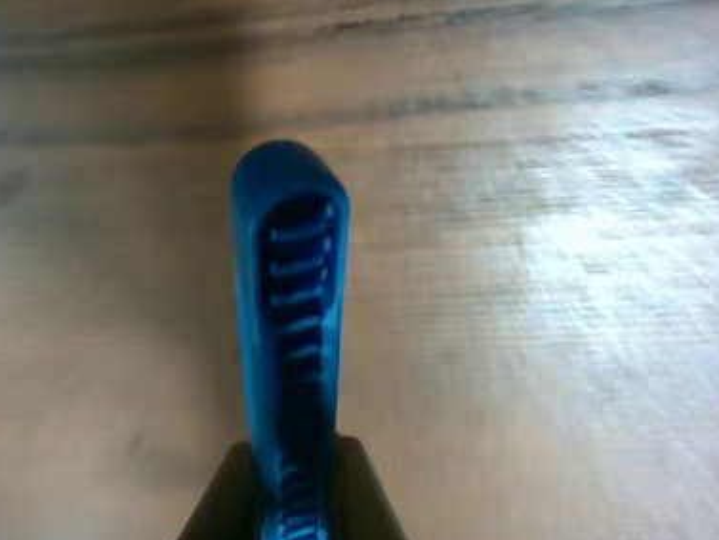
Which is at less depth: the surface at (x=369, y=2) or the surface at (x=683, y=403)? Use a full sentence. For the surface at (x=369, y=2) versus the surface at (x=683, y=403), closer to the camera is the surface at (x=369, y=2).
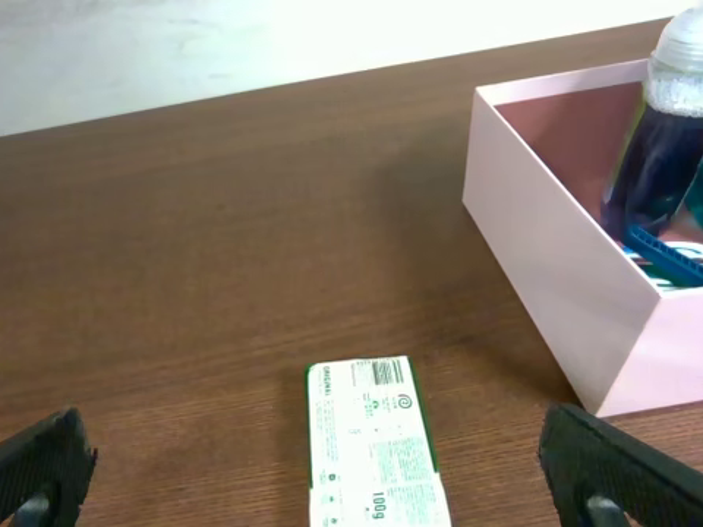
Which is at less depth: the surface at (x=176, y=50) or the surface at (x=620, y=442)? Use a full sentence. For the surface at (x=176, y=50) versus the surface at (x=620, y=442), closer to the camera is the surface at (x=620, y=442).
